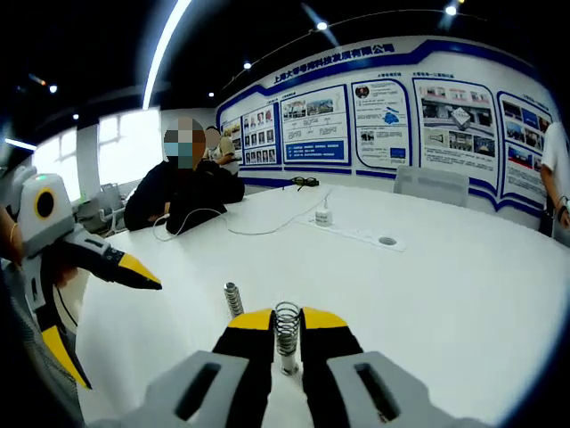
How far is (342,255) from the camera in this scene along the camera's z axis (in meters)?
0.333

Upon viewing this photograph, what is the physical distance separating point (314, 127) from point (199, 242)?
239.8 centimetres

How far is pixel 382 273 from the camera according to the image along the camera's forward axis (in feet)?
0.878

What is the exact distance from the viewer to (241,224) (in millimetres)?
522

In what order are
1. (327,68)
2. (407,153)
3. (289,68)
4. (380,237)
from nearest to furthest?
(380,237) → (407,153) → (327,68) → (289,68)

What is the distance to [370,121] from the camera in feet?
5.793

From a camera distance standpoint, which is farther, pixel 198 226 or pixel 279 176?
pixel 279 176

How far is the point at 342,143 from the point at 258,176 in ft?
6.163

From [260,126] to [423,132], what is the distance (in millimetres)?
2649

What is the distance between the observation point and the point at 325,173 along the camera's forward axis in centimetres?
245.8

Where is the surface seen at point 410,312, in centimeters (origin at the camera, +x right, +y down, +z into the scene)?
(15.4, 11.6, 17.9)

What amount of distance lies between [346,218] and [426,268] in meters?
0.294

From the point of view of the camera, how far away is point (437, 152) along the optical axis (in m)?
1.345

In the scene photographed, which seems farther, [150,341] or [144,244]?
[144,244]

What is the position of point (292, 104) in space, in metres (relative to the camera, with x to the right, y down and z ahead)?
(0.064, -1.744, 2.440)

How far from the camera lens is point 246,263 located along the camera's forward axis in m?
0.325

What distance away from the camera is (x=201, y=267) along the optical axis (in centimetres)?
31.2
